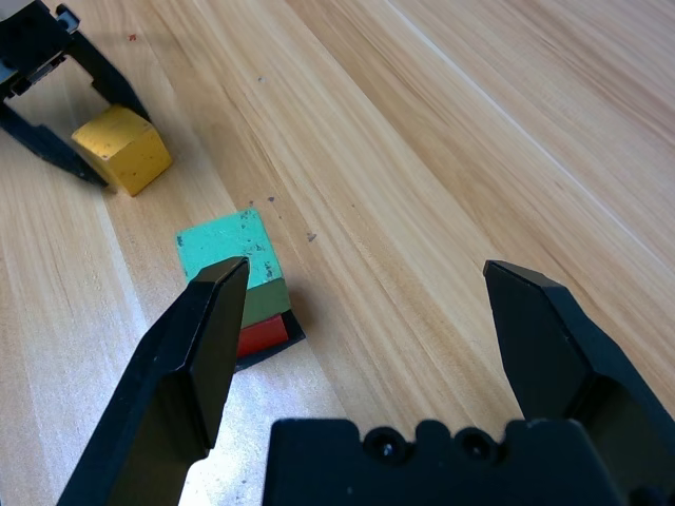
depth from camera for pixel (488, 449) about 59 mm
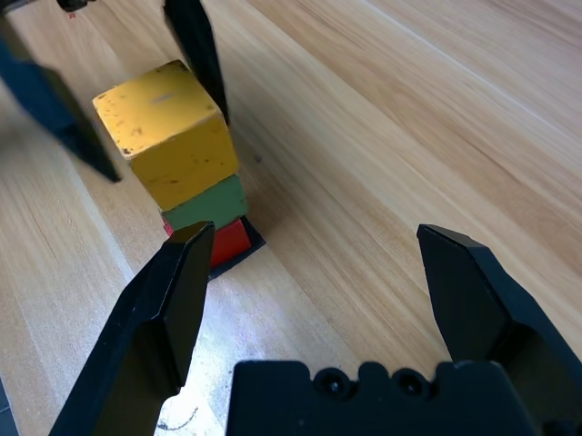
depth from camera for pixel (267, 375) about 60 mm
